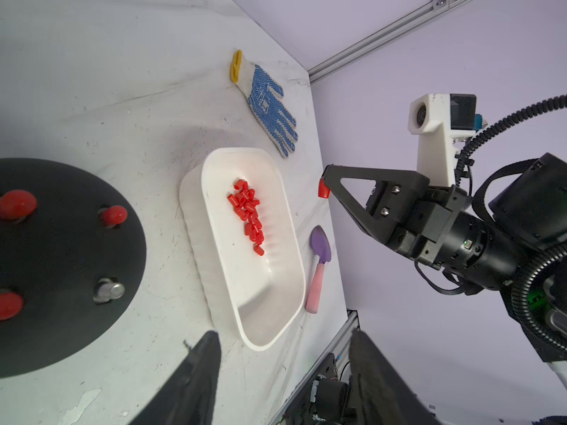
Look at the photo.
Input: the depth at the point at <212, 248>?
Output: From the lens, the point at <212, 248> is about 273 millimeters away.
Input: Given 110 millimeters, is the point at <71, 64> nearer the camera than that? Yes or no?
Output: No.
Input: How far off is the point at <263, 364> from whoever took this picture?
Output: From where the picture was taken, the point at <263, 364> is about 388 millimeters away.
